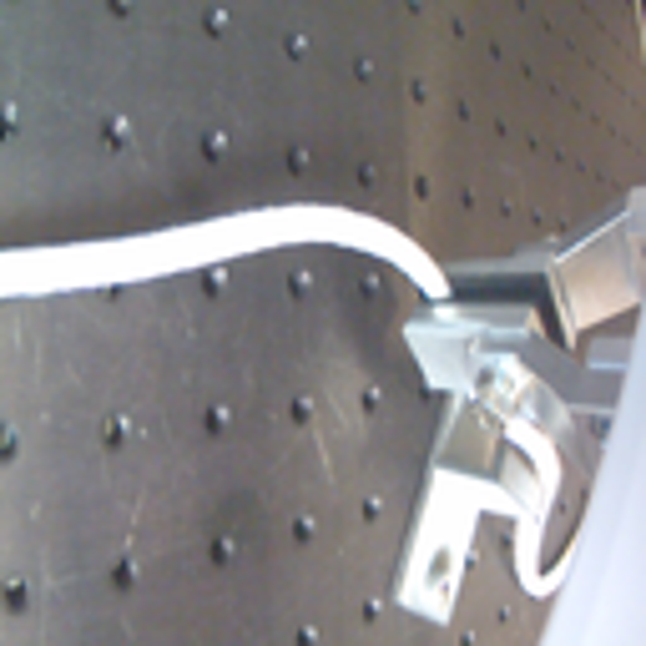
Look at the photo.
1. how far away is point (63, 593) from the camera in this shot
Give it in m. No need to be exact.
0.10 metres
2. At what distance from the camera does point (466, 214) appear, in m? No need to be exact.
0.18 metres
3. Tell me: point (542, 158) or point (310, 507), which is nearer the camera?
Point (310, 507)
